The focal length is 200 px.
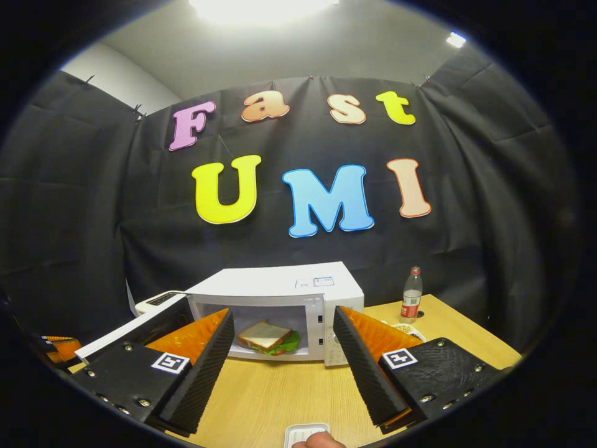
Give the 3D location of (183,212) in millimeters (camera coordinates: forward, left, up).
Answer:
(773, 505, 61)

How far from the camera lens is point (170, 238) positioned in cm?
75.7

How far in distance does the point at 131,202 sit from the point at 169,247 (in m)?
0.365

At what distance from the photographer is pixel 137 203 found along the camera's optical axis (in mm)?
744

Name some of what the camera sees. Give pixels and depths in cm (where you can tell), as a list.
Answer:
- microwave (278, 310)
- sandwich (267, 338): 41.2 cm

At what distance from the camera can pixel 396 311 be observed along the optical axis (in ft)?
2.055

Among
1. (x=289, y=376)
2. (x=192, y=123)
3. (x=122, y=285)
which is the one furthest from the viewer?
(x=192, y=123)

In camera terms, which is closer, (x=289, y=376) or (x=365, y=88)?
(x=289, y=376)

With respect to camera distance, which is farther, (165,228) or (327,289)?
(165,228)

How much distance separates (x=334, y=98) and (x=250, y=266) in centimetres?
101.4

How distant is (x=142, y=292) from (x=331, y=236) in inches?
37.42

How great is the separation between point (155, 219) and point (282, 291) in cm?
74.8

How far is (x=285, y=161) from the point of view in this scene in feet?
2.634

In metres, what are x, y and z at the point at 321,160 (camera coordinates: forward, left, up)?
(0.799, -0.100, 0.302)

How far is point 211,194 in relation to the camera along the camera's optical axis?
0.782 meters

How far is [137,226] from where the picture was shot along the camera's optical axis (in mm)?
729

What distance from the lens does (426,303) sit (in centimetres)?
62.4

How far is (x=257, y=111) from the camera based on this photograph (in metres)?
0.830
